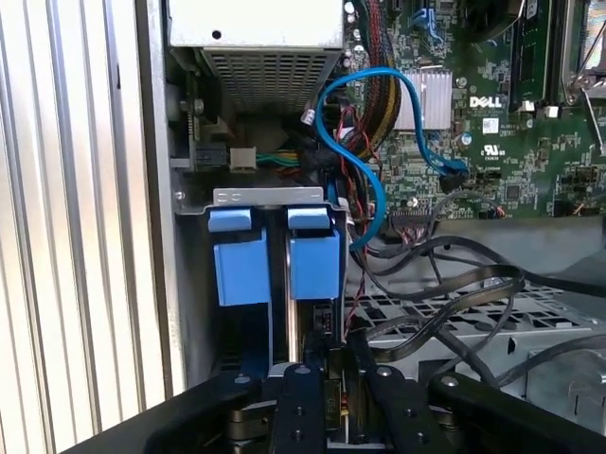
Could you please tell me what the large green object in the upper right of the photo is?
It is a circuit board.
At what distance from the camera does the black connector @ 322,321 appear? Answer in centimetres.
~16.6 centimeters
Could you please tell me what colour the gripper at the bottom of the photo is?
Mostly black.
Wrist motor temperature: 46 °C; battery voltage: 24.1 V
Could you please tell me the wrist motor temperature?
The wrist motor temperature is 46 °C.
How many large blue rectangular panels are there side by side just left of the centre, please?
There are two large blue rectangular panels.
